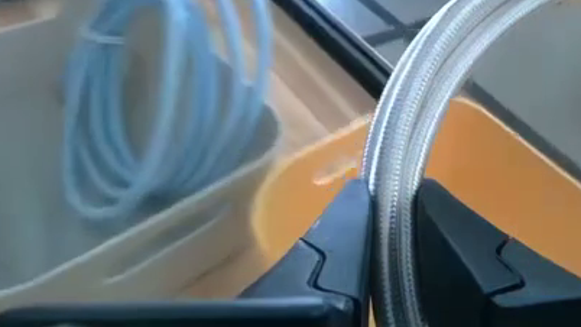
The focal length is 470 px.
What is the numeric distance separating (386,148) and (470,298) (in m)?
0.04

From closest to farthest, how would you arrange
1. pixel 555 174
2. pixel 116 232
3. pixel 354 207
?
pixel 354 207
pixel 555 174
pixel 116 232

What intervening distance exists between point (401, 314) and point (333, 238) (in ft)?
0.08

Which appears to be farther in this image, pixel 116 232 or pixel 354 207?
pixel 116 232

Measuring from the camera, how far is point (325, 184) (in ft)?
0.80

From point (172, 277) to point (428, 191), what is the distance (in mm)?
178

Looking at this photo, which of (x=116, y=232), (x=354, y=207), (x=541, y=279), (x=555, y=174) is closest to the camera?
(x=541, y=279)

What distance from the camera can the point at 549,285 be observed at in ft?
0.20

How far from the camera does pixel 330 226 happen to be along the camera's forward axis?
0.08 metres

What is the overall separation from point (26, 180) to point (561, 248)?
0.30 meters

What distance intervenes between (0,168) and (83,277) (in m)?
0.14

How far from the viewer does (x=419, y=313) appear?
3.50 inches

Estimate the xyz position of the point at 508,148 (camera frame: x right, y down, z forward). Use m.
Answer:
(0.119, -0.008, 0.245)

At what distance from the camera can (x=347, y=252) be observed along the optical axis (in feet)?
0.23

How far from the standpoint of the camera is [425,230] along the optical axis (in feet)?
0.29

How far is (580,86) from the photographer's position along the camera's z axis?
5.791 feet

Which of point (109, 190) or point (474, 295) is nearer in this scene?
point (474, 295)

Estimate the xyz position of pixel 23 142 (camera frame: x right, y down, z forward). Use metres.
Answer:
(-0.161, -0.014, 0.311)

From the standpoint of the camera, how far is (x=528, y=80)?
176.9 centimetres

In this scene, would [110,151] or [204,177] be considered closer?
[204,177]

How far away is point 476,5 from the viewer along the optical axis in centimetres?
9.8

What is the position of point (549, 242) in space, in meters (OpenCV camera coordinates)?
(0.142, 0.044, 0.245)

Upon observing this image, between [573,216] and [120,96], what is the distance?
0.28 metres
